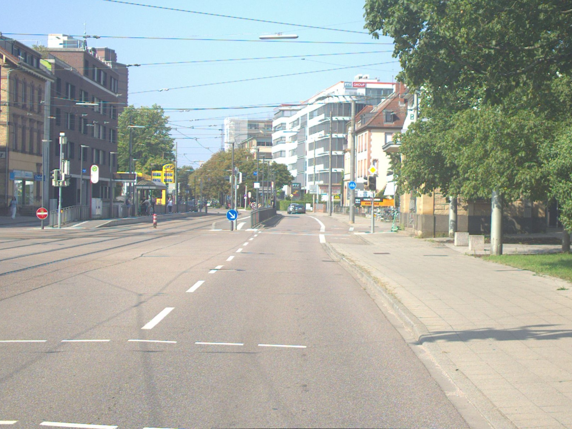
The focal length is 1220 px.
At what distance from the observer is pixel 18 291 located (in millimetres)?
20497

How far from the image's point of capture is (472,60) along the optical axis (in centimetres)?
2449

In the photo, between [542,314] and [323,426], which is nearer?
[323,426]

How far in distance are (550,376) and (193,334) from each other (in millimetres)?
4467

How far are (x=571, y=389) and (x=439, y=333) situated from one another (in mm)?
4041

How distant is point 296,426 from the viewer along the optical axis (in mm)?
8386

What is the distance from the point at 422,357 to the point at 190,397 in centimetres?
381

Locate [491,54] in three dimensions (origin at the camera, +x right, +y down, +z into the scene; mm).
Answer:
(4241, -3278, 25302)

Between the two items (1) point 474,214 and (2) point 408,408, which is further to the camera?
(1) point 474,214

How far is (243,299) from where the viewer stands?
1899cm

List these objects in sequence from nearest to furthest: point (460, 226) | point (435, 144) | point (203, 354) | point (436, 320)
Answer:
point (203, 354)
point (436, 320)
point (435, 144)
point (460, 226)

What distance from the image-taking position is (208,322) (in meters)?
15.3

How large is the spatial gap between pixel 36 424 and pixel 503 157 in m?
27.5

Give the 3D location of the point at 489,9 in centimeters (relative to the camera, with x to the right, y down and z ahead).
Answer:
(364, -365, 2188)

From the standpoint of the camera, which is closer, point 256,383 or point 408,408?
point 408,408

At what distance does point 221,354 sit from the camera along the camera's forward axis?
12079mm

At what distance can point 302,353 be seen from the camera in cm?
1236

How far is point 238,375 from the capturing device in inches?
419

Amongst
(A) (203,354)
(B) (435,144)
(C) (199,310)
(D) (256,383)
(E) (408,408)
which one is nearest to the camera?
(E) (408,408)

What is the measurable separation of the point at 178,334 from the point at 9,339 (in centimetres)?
184

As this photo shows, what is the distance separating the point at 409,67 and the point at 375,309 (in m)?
8.20

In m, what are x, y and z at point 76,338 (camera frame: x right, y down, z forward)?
(-2.23, 1.31, 13.06)

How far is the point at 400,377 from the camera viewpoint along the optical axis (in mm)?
10857
